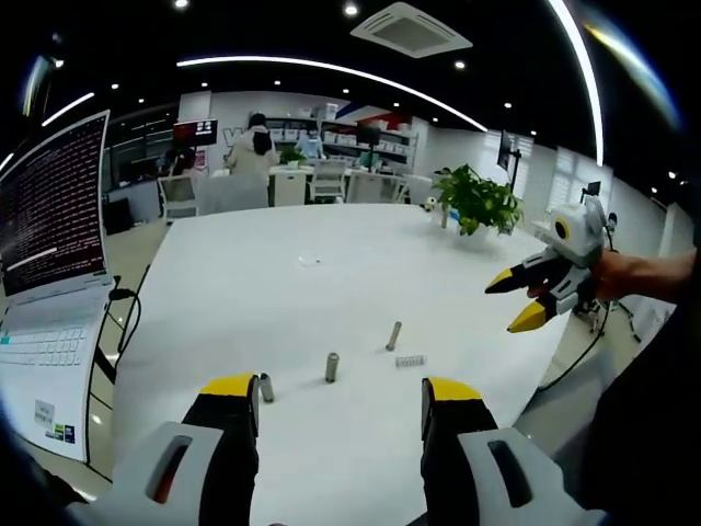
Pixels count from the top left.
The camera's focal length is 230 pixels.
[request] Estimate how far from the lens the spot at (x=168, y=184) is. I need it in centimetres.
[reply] about 175.6 centimetres
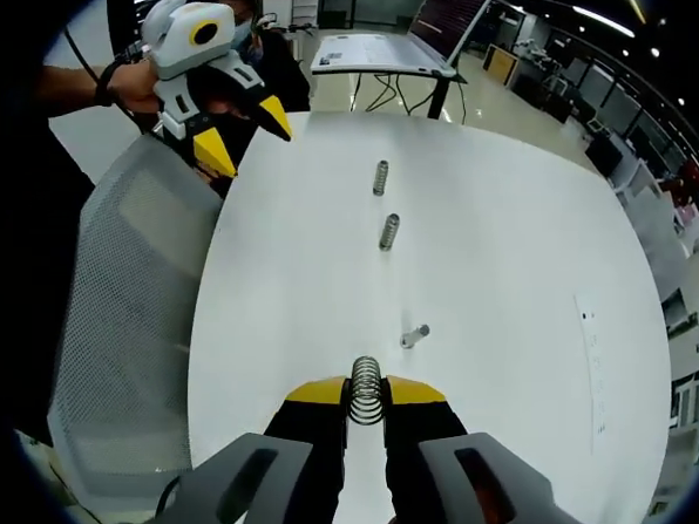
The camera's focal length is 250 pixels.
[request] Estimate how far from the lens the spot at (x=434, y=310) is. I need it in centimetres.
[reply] about 27.2 centimetres
